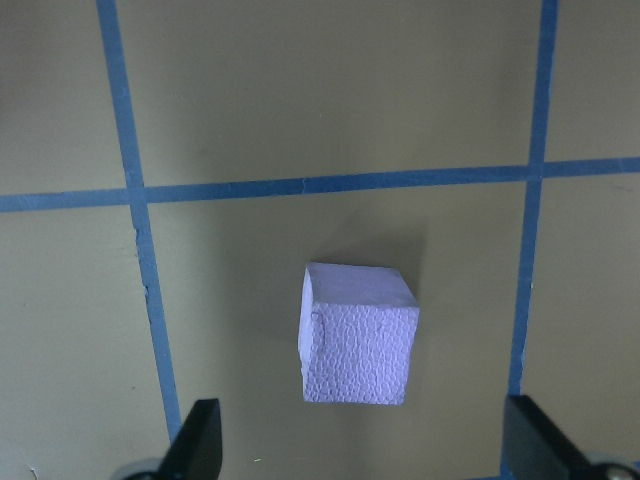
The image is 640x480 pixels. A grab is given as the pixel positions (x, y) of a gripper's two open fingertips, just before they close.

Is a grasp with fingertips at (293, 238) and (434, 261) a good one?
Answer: No

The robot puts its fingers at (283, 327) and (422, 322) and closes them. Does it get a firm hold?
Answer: Yes

